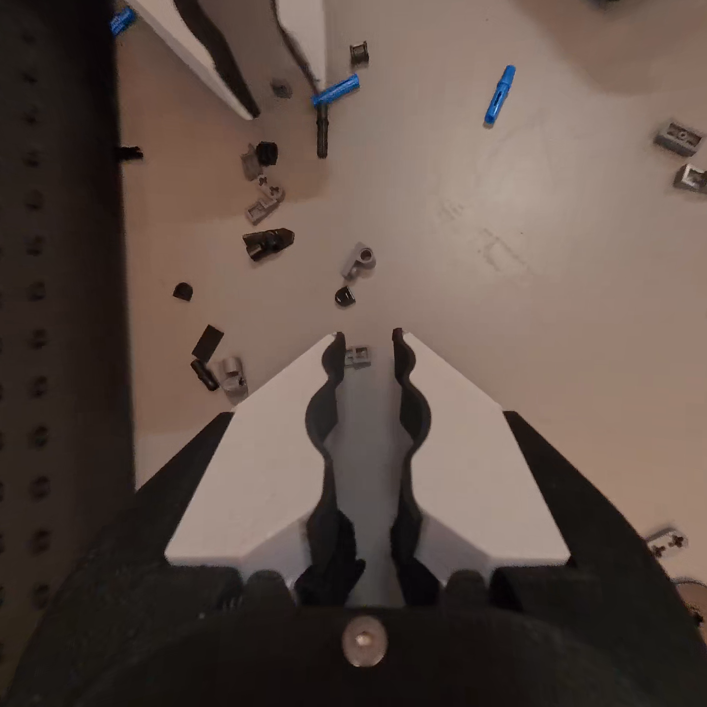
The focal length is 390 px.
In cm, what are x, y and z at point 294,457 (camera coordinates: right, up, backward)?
(-1.2, -2.2, -8.0)

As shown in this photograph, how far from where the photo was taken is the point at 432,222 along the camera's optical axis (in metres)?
0.173

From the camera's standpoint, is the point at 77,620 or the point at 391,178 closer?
the point at 77,620

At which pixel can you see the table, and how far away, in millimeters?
[533,220], 164 millimeters

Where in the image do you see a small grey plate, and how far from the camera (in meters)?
[358, 356], 0.170 meters

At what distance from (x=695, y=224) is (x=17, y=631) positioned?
0.320 metres

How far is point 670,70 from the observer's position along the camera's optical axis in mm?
162

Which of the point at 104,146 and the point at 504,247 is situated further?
the point at 104,146

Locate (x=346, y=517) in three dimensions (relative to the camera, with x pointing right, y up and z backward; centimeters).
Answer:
(-0.2, -7.0, -16.1)

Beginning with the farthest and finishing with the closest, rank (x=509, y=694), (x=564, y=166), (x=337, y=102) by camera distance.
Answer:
(x=337, y=102) > (x=564, y=166) > (x=509, y=694)

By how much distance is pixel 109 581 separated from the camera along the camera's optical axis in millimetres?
59

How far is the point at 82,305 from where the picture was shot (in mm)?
183

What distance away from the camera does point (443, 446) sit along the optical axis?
8.2 centimetres

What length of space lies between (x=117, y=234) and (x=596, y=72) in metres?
0.231

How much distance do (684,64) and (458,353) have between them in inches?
5.95

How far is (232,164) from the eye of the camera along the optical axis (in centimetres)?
19.8

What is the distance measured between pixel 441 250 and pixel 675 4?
0.141 meters

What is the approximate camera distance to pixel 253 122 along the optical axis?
7.82 inches

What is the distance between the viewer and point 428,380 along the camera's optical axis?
10.3 centimetres
